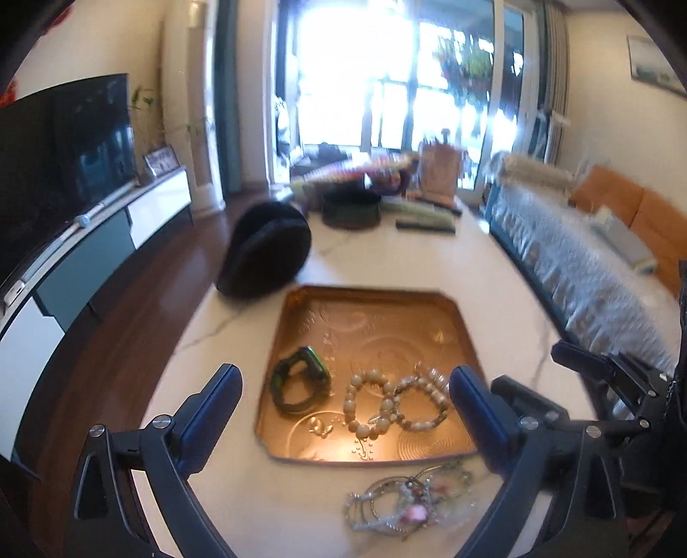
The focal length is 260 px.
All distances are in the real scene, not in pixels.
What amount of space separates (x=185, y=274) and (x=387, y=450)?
1.243 meters

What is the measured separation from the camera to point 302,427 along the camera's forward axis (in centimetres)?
24.1

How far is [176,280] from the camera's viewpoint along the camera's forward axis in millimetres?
1086

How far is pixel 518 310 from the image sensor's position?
39.6 cm

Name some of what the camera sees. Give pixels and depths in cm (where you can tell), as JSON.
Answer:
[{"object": "smaller mixed-bead bracelet", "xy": [423, 404]}, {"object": "copper tray", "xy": [301, 309], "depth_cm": 37.7}]

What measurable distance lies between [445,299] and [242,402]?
0.320m

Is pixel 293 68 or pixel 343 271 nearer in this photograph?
pixel 343 271

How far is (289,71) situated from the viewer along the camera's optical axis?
2198 mm

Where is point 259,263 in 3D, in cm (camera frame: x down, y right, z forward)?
(-3.7, -11.2, 33.6)

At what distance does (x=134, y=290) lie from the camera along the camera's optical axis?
1.001 meters

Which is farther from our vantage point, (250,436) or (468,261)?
(468,261)

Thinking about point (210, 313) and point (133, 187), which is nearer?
point (210, 313)

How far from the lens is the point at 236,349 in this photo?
315 millimetres

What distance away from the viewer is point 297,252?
380 millimetres

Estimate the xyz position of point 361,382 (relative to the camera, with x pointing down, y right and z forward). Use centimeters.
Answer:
(10.3, 1.8, 28.5)

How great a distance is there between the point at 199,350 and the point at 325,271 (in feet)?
0.807

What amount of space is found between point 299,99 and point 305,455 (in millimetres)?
3785

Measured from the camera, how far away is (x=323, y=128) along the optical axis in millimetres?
3082
